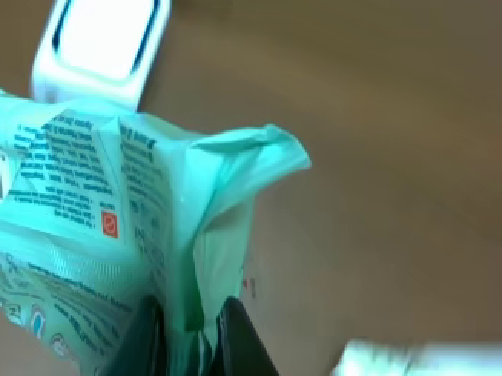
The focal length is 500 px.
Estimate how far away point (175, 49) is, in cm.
49.5
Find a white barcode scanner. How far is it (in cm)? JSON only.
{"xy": [109, 16], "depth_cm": 40.2}
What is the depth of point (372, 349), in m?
0.40
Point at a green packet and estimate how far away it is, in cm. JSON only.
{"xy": [106, 197], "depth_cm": 9.7}
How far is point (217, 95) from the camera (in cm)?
47.9
